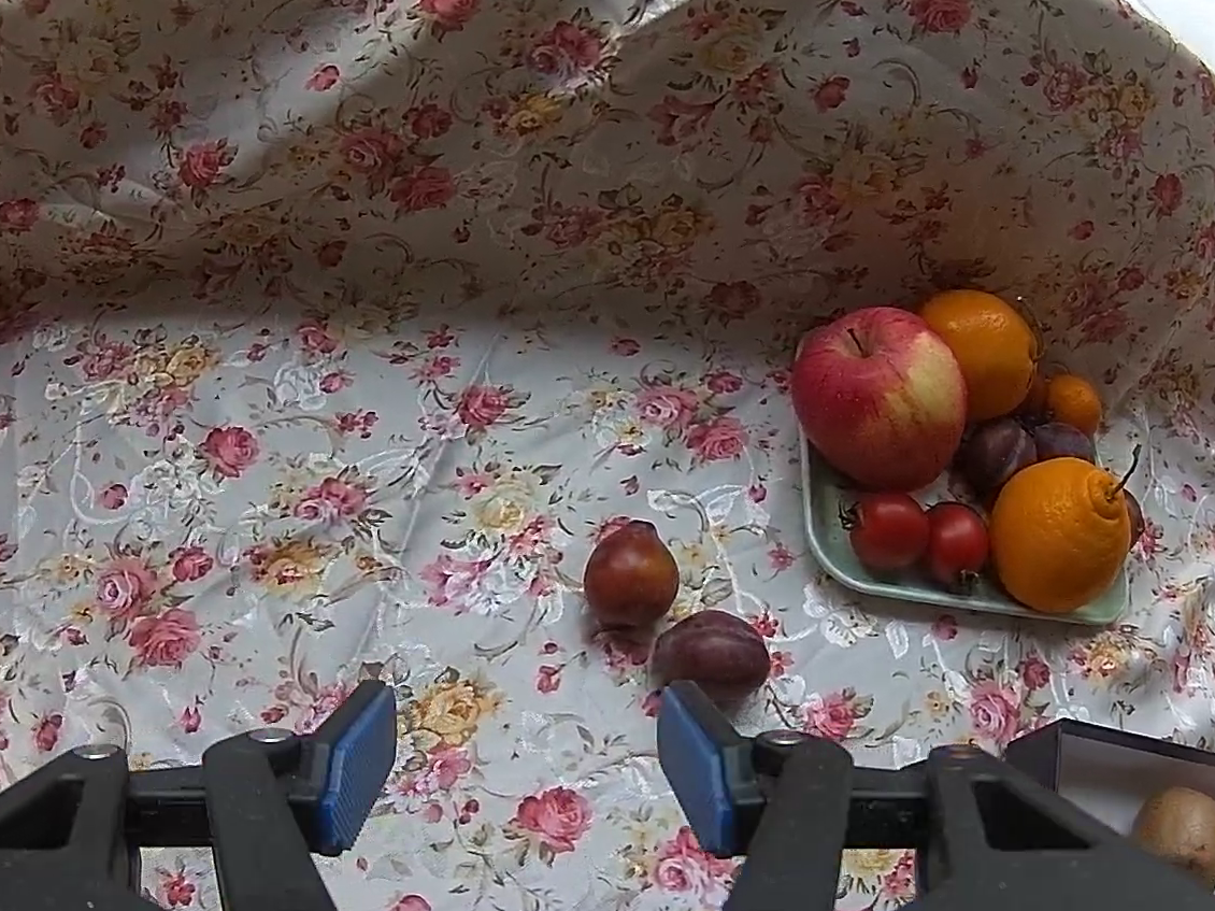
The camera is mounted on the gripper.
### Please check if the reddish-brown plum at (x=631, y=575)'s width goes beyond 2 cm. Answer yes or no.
yes

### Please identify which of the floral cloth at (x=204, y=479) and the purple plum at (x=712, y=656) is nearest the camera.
Pretty sure it's the purple plum.

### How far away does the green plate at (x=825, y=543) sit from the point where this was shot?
It's about 32.7 cm away.

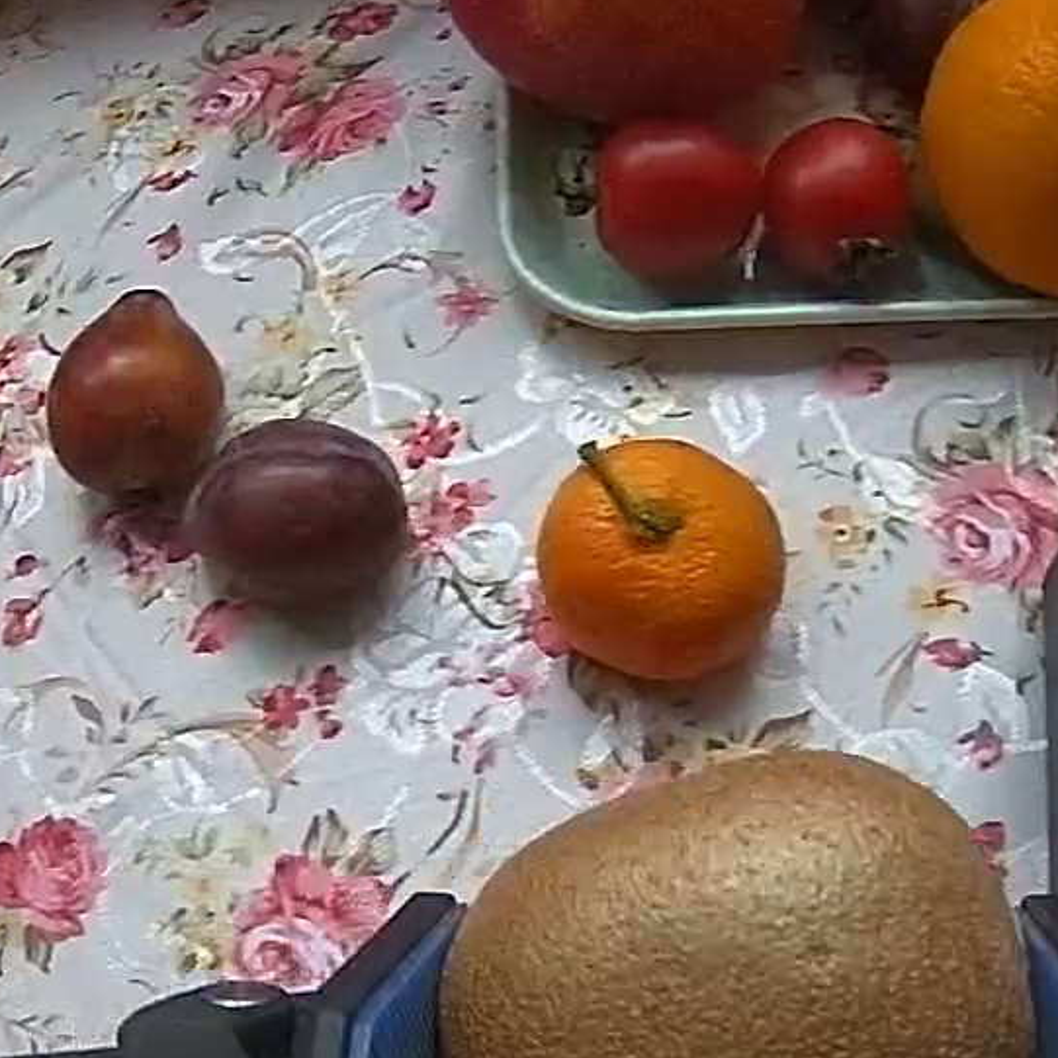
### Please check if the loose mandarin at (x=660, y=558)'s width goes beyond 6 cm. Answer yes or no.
no

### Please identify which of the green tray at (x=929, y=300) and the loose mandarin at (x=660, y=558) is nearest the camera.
Pretty sure it's the loose mandarin.

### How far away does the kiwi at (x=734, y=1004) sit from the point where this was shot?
It's about 11.4 cm away.

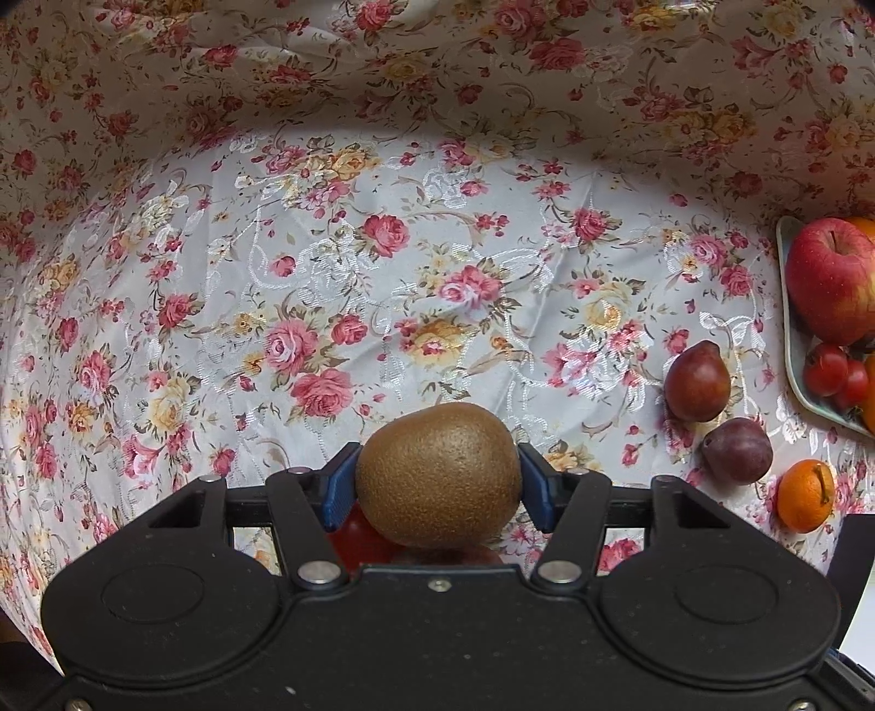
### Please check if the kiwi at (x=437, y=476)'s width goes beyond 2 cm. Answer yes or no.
yes

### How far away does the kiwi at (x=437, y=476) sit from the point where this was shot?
It's about 11.7 cm away.

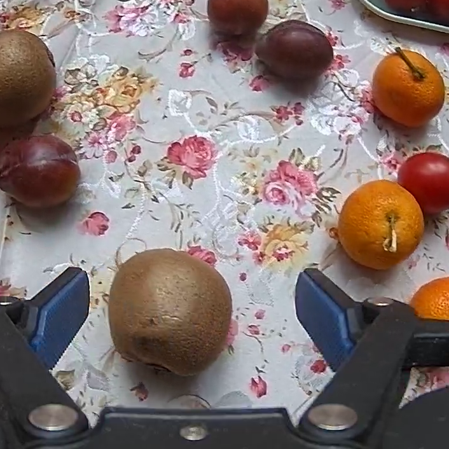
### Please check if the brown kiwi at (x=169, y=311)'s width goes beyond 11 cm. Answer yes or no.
no

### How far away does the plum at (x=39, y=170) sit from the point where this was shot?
It's about 21.4 cm away.

